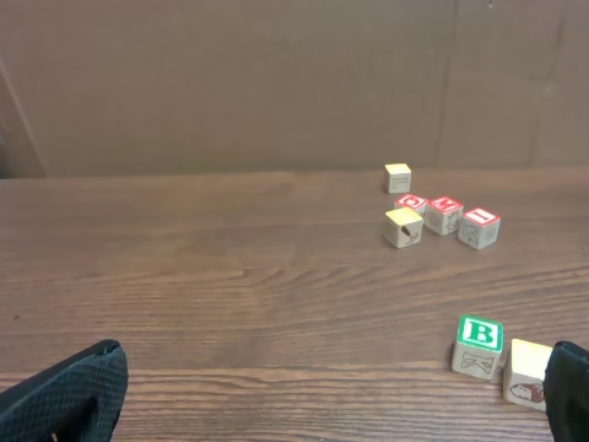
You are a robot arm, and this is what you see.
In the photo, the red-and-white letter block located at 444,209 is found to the right of the gripper.
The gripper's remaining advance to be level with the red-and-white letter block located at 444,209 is 32 centimeters.
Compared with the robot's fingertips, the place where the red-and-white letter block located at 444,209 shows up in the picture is higher.
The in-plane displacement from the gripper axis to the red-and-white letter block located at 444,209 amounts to 12 centimeters to the right and 11 centimeters down.
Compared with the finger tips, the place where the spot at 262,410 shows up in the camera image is lower.
